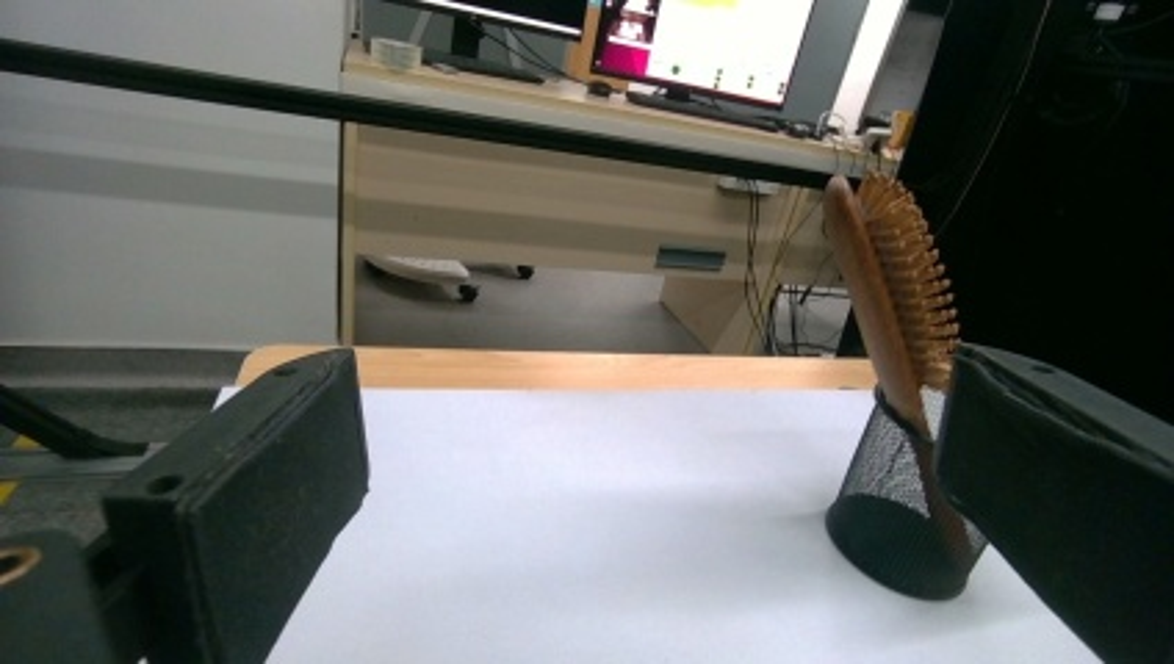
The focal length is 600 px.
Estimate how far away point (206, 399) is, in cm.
134.4
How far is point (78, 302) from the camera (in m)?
1.253
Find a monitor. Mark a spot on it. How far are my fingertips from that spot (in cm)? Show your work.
Where the fingertips would meet: at (639, 371), depth ≈ 11.4 cm
Monitor: at (710, 48), depth ≈ 172.5 cm
Ahead = object depth − fingertip depth = 172.5 − 11.4 = 161.1 cm
Right of the fingertips ≈ 34.2 cm
Down from the fingertips ≈ -82.6 cm
Distance = √(ahead² + right² + down²) = √(161.1² + 34.2² + (-82.6)²) = 184.2 cm
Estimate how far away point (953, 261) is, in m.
1.434
